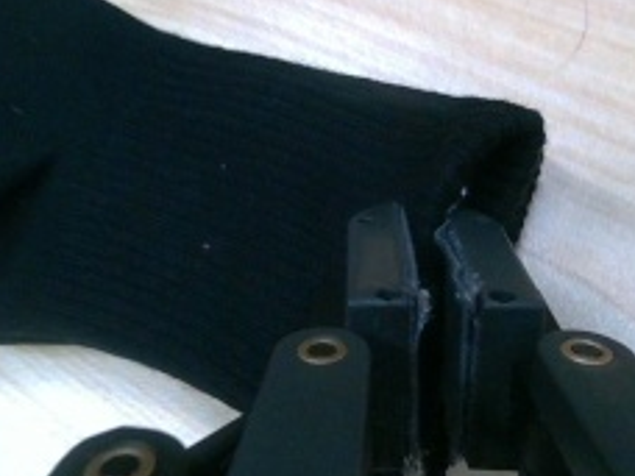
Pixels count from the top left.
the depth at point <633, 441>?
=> 5.6 cm
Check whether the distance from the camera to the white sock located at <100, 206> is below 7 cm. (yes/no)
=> No white sock in this image
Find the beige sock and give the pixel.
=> Beige sock not found
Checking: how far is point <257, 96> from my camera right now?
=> 14.3 cm
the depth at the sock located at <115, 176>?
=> 14.9 cm
